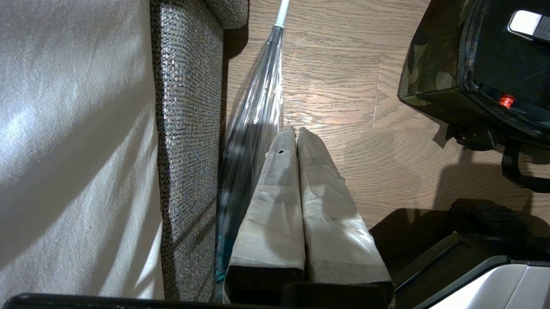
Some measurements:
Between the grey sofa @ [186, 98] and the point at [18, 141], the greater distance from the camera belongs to the grey sofa @ [186, 98].
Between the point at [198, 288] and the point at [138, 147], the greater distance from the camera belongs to the point at [198, 288].
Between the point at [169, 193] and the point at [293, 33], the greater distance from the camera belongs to the point at [293, 33].
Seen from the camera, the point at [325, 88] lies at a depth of 55 cm.
